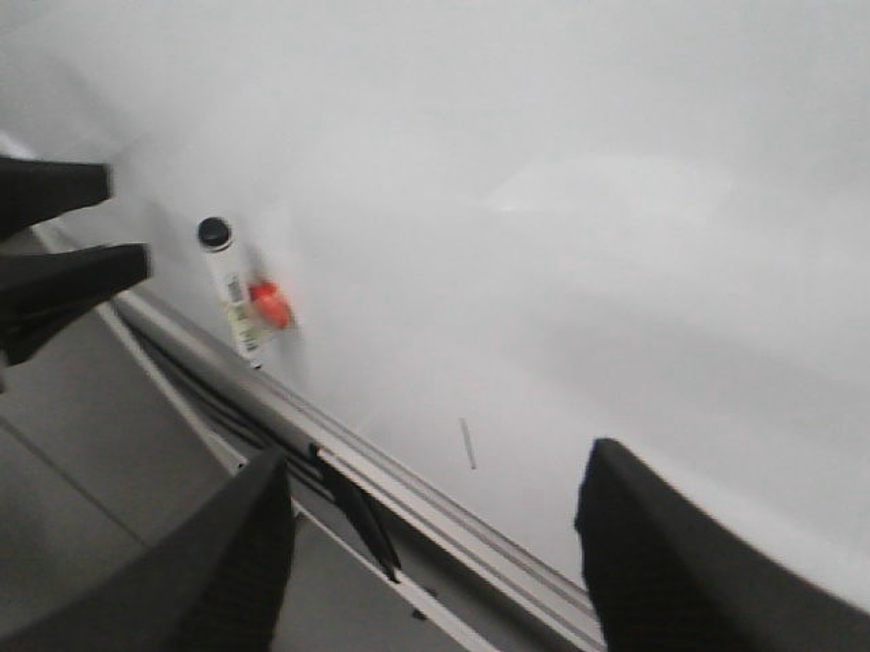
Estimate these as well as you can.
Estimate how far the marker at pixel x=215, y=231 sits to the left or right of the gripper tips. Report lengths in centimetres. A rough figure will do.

left by 10 centimeters

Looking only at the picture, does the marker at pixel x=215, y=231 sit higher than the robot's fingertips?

yes

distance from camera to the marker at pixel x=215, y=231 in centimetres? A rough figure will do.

roughly 30 centimeters

